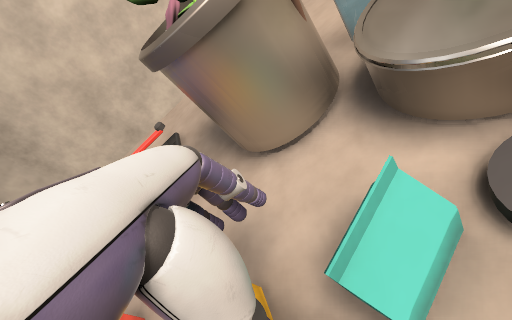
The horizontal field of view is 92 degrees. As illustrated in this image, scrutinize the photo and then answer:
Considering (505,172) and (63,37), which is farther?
(63,37)

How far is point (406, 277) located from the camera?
0.151 meters

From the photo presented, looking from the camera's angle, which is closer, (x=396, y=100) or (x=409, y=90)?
(x=409, y=90)

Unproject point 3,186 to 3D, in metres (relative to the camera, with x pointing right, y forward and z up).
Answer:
(-1.252, 1.239, -0.131)

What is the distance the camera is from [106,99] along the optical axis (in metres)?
1.202

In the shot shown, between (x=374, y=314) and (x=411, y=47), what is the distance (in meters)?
0.217

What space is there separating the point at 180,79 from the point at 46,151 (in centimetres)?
132.0

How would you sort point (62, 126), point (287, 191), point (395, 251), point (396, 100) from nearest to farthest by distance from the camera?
point (395, 251) < point (396, 100) < point (287, 191) < point (62, 126)

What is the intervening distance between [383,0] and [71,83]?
1.299m

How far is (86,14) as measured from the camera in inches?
40.42

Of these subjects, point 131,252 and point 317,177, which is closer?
point 131,252

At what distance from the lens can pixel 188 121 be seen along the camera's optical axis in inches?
26.59

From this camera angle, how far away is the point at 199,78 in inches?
11.21

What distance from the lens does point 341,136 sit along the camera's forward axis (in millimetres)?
308

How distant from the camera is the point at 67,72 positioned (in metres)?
1.100

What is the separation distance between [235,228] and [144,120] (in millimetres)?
1165

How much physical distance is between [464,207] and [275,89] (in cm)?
20.9

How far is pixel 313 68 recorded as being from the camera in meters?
0.310

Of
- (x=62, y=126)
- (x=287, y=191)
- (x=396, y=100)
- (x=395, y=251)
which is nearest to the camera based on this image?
(x=395, y=251)

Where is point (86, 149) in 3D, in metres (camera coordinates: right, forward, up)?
(-0.871, 1.283, 0.054)

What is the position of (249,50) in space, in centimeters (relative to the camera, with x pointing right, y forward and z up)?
(-0.7, 26.4, 11.6)

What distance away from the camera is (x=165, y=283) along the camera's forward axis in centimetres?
7.3

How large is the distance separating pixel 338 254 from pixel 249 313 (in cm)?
7.2
